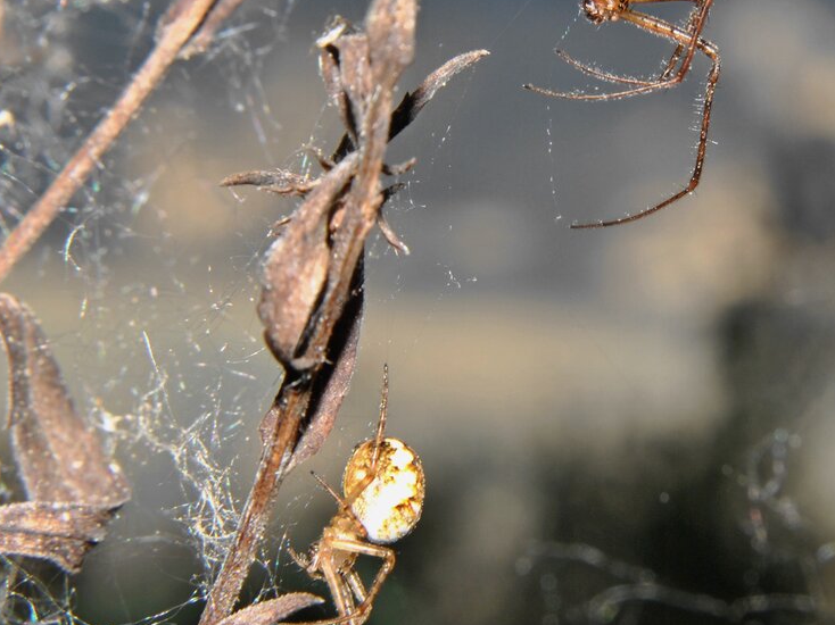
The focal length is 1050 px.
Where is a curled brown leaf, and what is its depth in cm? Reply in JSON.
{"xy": [43, 456], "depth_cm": 3.9}
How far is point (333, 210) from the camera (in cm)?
3.2
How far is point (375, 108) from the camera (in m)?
0.03
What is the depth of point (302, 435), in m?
0.04
